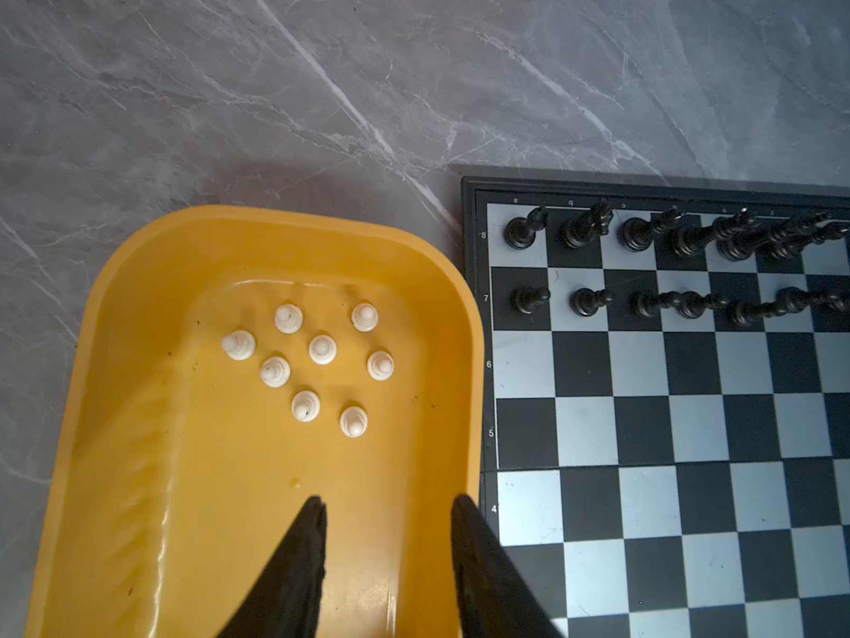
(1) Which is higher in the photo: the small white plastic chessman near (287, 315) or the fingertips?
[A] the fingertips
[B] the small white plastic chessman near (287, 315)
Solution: [B]
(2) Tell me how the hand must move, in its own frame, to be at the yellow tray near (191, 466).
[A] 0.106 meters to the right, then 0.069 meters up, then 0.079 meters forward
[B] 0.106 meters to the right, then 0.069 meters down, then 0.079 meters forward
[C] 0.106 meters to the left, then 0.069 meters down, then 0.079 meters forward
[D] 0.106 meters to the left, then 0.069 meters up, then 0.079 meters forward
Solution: [C]
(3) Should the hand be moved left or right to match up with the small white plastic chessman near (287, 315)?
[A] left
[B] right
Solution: [A]
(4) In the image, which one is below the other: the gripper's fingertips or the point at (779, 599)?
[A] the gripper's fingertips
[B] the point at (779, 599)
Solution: [B]
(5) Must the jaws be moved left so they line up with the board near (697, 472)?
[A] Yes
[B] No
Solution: [B]
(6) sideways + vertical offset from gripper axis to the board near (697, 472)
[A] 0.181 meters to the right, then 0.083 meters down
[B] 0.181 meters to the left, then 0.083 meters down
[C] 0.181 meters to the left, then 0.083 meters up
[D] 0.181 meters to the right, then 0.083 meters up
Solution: [A]
